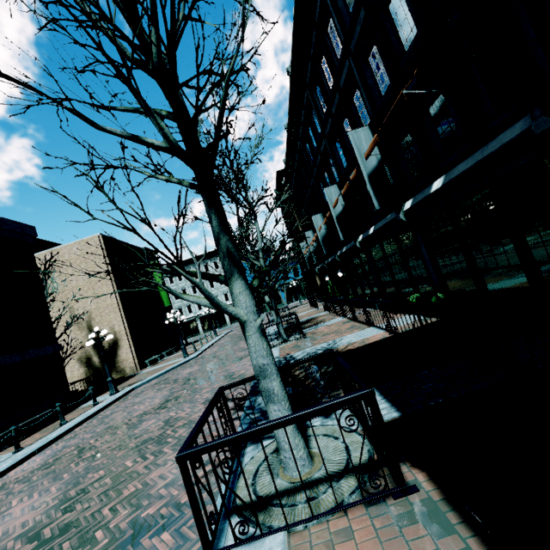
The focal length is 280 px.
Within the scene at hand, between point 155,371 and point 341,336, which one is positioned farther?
point 155,371

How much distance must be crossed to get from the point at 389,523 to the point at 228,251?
3.33 metres

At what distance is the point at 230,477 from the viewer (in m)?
3.73

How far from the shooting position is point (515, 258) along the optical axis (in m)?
6.04

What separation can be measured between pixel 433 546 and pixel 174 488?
3745 mm

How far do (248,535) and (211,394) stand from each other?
257 inches

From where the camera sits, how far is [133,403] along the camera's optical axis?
11.4 metres

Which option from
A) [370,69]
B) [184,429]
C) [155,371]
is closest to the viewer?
[184,429]

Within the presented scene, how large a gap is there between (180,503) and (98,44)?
5.73 m

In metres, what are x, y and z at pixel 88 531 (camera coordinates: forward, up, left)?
(3.95, -3.68, 2.67)

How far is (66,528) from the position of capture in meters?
4.19

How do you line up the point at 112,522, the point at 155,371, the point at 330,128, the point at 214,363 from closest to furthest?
the point at 112,522 < the point at 330,128 < the point at 214,363 < the point at 155,371

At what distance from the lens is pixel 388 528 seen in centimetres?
239

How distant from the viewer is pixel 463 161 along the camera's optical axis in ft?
20.4

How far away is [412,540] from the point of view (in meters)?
2.24

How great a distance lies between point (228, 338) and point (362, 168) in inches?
822

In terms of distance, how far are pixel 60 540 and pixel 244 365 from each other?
25.7ft

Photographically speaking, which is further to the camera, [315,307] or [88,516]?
[315,307]

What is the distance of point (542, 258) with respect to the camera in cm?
544

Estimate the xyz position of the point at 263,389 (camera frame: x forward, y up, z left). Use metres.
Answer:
(3.56, -1.48, 0.15)

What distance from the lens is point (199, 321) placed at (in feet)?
158

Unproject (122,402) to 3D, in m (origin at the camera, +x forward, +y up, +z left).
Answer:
(12.37, -5.74, 6.86)

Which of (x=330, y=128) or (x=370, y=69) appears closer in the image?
(x=370, y=69)
